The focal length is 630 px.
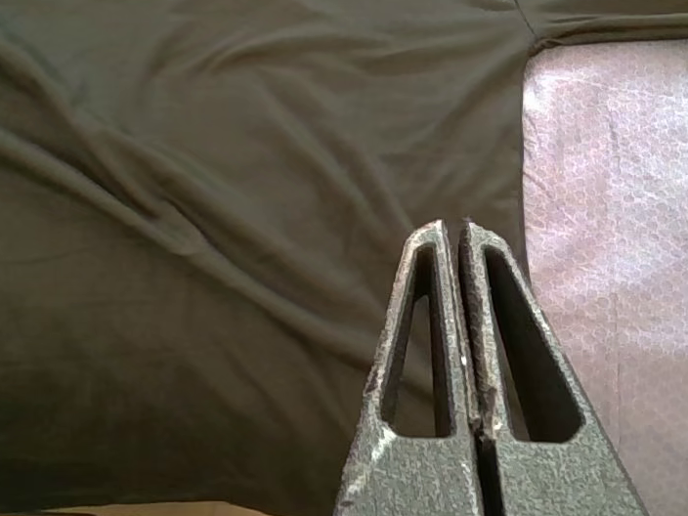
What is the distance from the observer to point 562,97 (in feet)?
1.324

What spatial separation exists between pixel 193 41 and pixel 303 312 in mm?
213

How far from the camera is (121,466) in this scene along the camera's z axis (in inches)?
14.80

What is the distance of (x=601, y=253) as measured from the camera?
1.154ft

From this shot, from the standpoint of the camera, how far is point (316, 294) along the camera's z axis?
1.156 ft

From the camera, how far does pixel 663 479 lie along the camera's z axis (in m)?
0.325

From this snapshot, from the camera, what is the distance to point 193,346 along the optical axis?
36.0cm

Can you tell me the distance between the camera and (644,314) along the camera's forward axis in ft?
1.099

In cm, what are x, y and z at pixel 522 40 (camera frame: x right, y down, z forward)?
(12.3, -15.0, 42.2)

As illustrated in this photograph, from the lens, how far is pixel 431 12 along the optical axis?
44.4 centimetres

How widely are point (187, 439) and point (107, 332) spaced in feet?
0.245

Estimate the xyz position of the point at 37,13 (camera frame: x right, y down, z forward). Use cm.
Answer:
(-21.1, -17.0, 45.2)

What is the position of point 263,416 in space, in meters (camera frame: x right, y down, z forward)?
(-0.044, 0.087, 0.353)

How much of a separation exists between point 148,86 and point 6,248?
0.432 ft

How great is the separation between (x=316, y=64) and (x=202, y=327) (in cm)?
18.9

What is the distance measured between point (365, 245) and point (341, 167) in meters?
0.056

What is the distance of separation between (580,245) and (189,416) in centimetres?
24.3

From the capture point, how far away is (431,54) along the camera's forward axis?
0.423 meters
